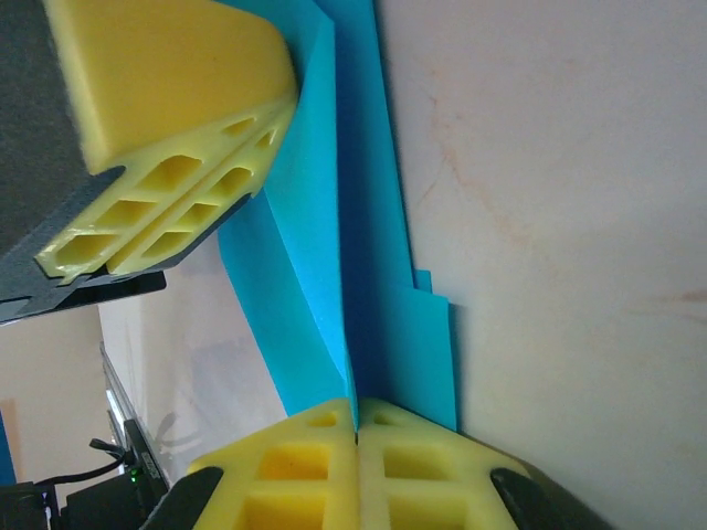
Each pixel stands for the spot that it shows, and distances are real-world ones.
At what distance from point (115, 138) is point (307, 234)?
4.2 cm

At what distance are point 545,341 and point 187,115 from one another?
65 millimetres

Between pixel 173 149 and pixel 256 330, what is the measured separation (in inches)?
3.11

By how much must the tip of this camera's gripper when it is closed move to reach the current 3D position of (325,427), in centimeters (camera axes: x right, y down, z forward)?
(-0.6, -0.5, -1.8)

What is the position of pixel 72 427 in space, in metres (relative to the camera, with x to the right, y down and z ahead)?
(-0.403, 0.235, 0.620)

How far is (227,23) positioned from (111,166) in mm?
33

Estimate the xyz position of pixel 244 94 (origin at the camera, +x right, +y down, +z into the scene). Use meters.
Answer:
(-0.019, -0.030, 0.076)

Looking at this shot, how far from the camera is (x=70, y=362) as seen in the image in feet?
1.979

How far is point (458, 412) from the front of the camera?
7.8cm

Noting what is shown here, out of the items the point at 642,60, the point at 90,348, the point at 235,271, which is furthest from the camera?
the point at 90,348

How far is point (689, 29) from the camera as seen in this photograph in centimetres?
4.4

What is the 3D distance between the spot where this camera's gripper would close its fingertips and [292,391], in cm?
3.7

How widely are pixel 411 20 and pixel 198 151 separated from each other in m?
0.043

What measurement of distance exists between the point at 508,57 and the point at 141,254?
8.5 centimetres

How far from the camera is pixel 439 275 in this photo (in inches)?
3.01

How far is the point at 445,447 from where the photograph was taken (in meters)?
0.070

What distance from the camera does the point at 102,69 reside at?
64mm

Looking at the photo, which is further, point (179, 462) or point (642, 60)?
point (179, 462)

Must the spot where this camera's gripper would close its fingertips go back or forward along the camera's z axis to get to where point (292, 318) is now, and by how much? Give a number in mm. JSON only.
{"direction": "forward", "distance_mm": 27}

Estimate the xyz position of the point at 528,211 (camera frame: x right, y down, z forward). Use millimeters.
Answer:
(25, -8, 61)

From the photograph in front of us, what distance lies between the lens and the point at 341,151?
0.089m

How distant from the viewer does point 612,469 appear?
57 mm

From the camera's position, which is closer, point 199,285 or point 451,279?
point 451,279

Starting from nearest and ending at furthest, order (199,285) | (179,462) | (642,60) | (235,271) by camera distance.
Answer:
(642,60) < (235,271) < (199,285) < (179,462)

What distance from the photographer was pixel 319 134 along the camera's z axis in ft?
0.275

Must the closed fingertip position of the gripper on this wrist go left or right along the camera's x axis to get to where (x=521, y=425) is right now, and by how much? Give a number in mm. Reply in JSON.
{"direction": "right", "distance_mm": 25}

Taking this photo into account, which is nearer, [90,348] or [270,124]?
[270,124]
